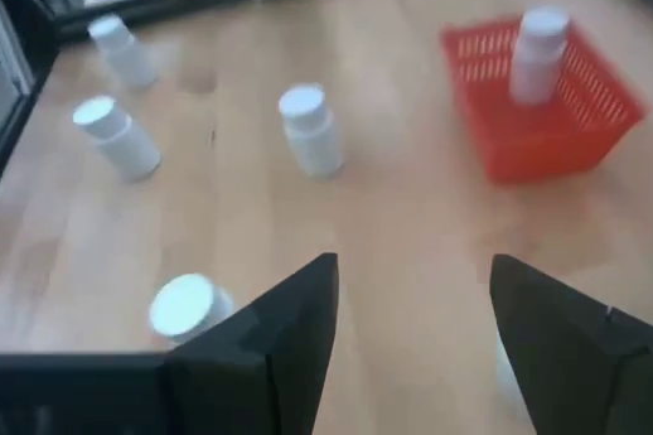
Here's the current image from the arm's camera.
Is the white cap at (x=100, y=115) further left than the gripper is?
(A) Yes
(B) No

(A) Yes

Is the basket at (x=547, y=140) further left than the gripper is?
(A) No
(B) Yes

(A) No

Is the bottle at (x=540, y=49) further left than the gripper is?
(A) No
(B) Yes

(A) No

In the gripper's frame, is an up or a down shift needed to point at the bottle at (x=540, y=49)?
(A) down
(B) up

(B) up

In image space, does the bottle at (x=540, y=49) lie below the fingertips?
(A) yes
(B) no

(B) no

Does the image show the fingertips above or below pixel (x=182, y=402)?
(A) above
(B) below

(A) above

